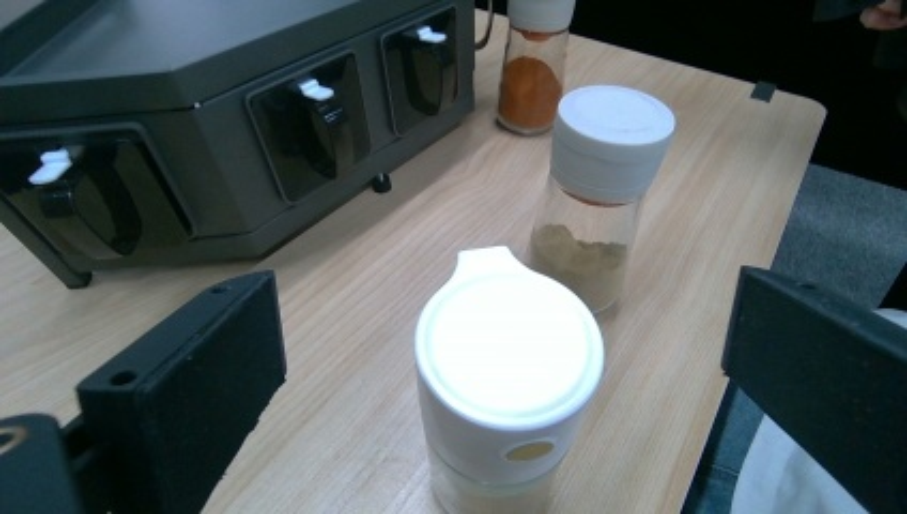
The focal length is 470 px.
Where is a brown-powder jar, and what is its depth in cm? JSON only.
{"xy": [593, 193], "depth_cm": 24.8}
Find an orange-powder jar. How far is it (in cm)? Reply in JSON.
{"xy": [533, 65], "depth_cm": 42.4}
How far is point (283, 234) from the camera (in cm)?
33.8
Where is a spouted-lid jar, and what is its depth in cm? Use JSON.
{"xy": [508, 399], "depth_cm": 15.0}
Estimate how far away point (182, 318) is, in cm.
7.4
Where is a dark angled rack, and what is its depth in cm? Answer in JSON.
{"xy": [195, 118], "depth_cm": 26.2}
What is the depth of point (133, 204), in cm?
28.0
